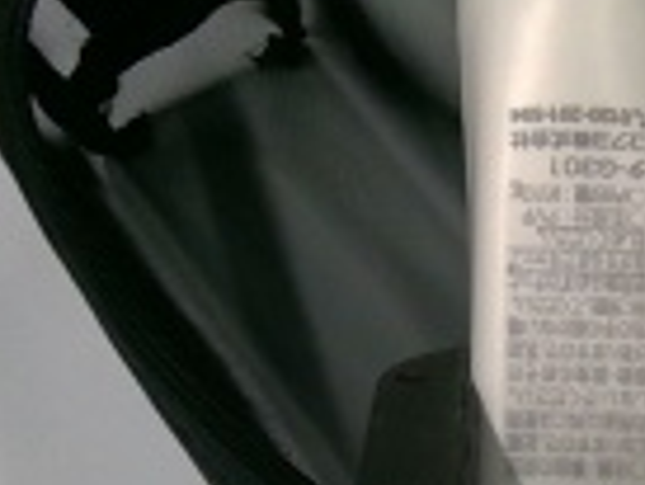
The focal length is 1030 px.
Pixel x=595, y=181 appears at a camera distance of 9.4 centimetres.
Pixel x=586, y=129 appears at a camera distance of 9.4 centimetres.
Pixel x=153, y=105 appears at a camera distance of 25.0 centimetres.
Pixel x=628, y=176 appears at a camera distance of 9.3 centimetres.
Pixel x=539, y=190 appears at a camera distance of 9.6 centimetres.
